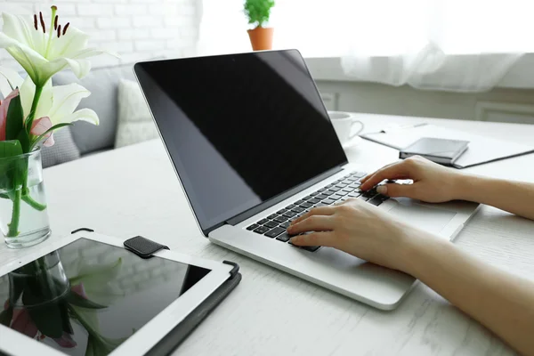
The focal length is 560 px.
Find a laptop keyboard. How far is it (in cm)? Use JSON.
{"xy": [316, 200], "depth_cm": 73.9}
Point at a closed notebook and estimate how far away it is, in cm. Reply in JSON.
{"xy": [436, 149], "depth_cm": 92.5}
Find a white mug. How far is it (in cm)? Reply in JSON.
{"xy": [344, 125], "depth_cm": 95.3}
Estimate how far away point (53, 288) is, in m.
0.582
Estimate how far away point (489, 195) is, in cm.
72.5
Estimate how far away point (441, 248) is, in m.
0.584
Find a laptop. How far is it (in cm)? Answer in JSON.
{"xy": [273, 165], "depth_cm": 75.7}
